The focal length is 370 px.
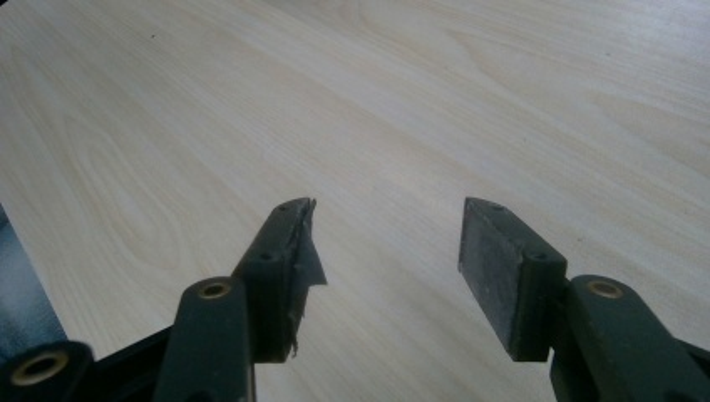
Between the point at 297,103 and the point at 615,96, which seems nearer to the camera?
the point at 615,96

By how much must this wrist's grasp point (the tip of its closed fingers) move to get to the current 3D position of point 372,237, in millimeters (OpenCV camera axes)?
(0, 11, 60)

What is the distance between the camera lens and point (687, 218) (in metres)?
0.144

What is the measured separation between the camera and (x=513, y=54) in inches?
7.68

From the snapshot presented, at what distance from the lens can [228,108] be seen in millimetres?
230

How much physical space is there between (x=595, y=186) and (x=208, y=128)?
212 mm

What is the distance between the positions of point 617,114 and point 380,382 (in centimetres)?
16.0

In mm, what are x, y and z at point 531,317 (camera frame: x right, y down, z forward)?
(36, 23, 73)

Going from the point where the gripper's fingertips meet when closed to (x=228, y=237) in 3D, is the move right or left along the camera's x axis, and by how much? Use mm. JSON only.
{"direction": "left", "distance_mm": 75}

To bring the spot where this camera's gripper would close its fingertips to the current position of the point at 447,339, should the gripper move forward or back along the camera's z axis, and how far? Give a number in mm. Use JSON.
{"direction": "forward", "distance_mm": 34}

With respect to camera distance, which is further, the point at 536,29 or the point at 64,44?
the point at 64,44

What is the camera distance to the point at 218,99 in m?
0.236

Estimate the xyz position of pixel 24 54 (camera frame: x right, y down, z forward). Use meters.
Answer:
(-0.292, -0.129, 0.320)

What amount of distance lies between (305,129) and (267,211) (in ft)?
0.172

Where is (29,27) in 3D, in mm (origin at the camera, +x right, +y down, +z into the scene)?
(-303, -161, 338)

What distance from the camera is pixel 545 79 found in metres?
0.184

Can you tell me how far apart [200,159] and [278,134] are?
51 mm

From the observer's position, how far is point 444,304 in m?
0.153

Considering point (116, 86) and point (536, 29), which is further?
point (116, 86)

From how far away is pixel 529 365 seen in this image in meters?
0.136

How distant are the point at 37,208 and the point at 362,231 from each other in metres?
0.219

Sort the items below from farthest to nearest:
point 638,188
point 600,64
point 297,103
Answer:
1. point 297,103
2. point 600,64
3. point 638,188

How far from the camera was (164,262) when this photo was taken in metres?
0.195

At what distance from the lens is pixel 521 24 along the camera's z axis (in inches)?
7.95

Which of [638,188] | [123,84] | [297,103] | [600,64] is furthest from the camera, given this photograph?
[123,84]

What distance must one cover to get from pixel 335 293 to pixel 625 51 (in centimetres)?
18.6

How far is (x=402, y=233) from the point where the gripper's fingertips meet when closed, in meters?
0.060
